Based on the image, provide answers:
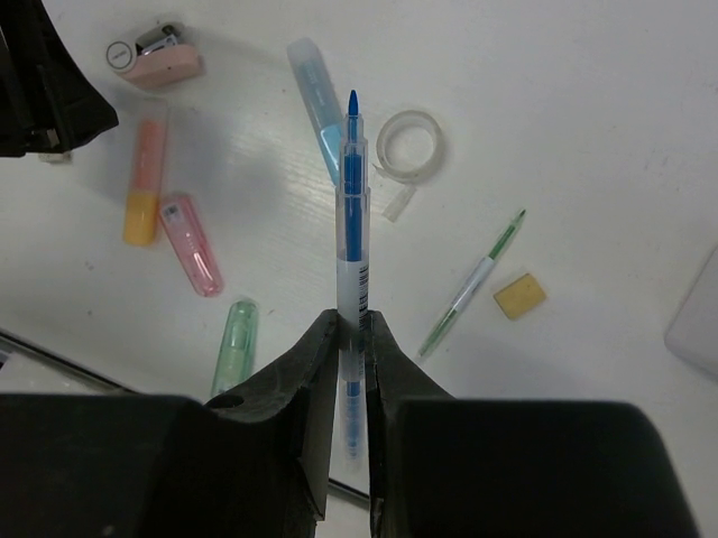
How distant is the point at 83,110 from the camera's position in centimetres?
29.3

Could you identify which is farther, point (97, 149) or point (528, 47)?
point (97, 149)

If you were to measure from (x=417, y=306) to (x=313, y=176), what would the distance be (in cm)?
13.3

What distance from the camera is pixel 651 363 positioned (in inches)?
13.15

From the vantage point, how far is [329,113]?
338mm

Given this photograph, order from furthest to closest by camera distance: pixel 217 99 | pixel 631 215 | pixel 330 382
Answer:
pixel 217 99
pixel 631 215
pixel 330 382

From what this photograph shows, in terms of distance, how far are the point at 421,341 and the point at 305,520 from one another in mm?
273

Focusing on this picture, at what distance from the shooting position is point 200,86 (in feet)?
1.178

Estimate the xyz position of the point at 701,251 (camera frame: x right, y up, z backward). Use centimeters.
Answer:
(25.0, 1.1, -32.7)

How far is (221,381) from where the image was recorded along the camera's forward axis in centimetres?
35.4

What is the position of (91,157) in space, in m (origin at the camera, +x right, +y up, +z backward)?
(-0.235, 0.092, -0.370)

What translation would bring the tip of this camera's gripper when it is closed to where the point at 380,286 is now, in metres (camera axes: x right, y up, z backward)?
(0.015, 0.003, -0.202)

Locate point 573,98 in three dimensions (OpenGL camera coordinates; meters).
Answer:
(0.156, 0.128, -0.332)

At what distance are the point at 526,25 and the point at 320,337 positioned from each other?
327mm

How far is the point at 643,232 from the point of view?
33.1 centimetres

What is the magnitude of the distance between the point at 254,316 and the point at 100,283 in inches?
5.49

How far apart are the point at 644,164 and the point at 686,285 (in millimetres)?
97

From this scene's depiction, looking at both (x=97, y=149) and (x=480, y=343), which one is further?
(x=97, y=149)

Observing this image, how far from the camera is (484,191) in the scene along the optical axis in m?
0.341

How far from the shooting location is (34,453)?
3.2cm

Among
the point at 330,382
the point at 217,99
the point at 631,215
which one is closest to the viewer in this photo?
the point at 330,382

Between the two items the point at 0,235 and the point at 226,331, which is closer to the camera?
the point at 226,331

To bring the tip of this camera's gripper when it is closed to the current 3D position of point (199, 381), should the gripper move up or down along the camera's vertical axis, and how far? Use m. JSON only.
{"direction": "down", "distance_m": 0.078}

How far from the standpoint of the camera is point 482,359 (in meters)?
0.346

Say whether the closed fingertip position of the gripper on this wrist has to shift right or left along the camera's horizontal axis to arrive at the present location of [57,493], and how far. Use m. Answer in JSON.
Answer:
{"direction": "left", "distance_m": 0.016}

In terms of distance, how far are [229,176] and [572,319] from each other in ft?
0.970

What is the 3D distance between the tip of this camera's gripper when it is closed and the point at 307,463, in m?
0.072
